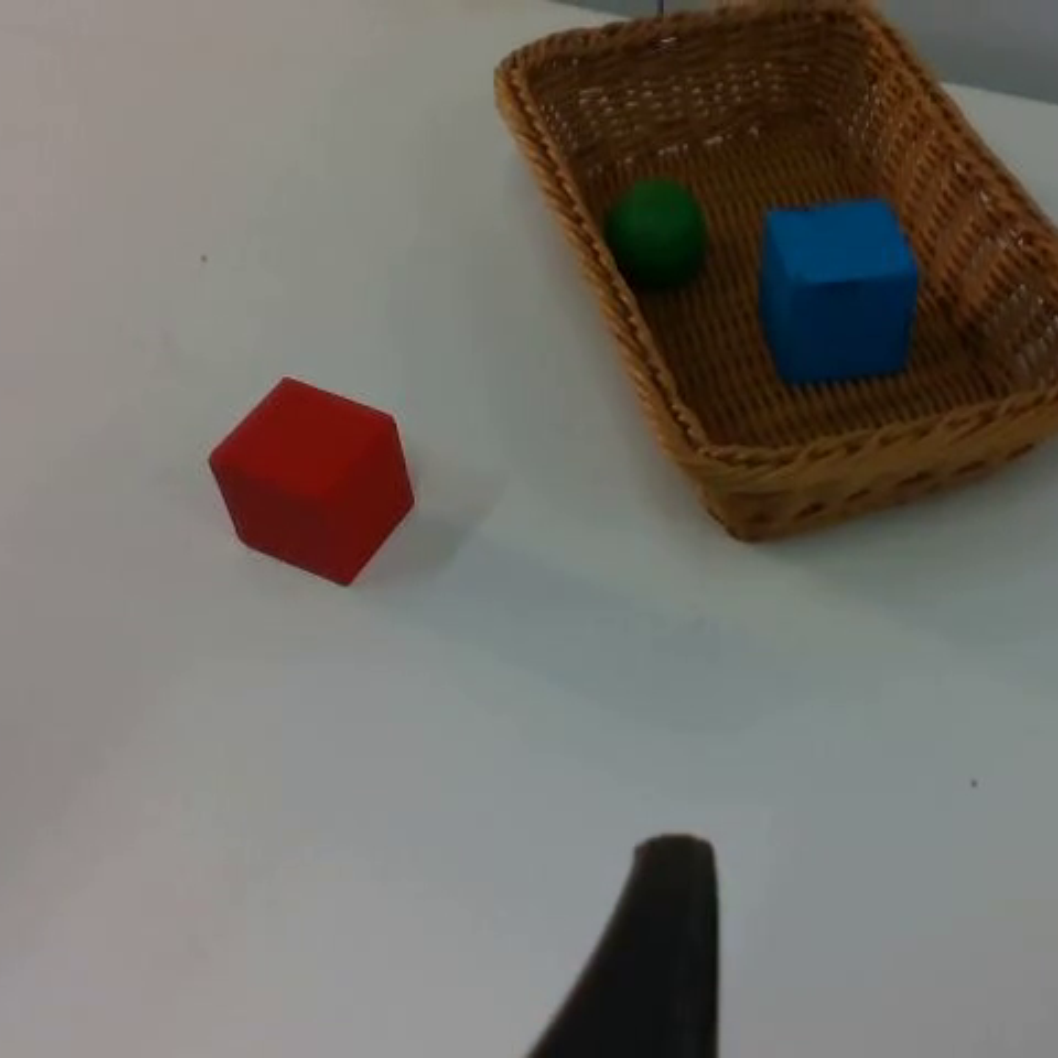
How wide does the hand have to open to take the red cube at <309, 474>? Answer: Approximately 0.073 m.
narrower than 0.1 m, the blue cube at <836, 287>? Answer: Yes.
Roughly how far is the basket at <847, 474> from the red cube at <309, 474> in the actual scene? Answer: Approximately 0.187 m.
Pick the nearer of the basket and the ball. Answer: The basket.
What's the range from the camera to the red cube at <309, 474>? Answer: Approximately 0.471 m.
